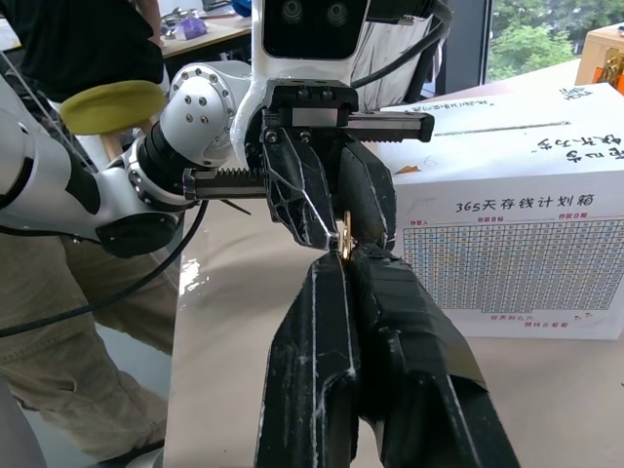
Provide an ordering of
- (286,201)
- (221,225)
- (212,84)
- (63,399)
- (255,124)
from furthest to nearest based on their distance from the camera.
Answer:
(63,399), (221,225), (212,84), (255,124), (286,201)

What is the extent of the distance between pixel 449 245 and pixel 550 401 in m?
0.127

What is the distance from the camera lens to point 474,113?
278mm

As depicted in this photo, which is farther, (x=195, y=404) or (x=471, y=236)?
(x=195, y=404)

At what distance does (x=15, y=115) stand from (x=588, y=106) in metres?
0.382

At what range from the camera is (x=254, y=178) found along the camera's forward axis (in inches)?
6.89

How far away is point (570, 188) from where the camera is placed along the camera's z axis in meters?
0.214

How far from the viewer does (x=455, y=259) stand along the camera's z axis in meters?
0.259

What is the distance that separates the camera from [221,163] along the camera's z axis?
302mm

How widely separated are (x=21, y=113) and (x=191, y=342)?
0.721 feet

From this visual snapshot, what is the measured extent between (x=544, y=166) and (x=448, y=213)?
5.7cm

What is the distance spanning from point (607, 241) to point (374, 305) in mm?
236

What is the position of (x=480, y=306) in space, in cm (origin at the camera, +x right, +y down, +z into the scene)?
(12.8, 5.3, 28.4)

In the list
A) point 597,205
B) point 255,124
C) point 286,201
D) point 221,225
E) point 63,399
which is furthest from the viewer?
point 63,399

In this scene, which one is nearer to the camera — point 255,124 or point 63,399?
point 255,124

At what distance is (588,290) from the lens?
0.257 metres

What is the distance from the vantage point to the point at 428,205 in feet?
0.769

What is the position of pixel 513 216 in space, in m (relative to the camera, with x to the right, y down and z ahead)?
(0.124, -0.010, 0.231)

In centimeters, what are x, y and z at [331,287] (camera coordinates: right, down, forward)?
(0.5, 1.0, 7.3)

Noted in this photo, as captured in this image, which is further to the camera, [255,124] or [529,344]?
[529,344]

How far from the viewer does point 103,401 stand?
759 millimetres

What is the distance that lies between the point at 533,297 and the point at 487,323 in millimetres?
39

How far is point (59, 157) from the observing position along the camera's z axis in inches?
10.55
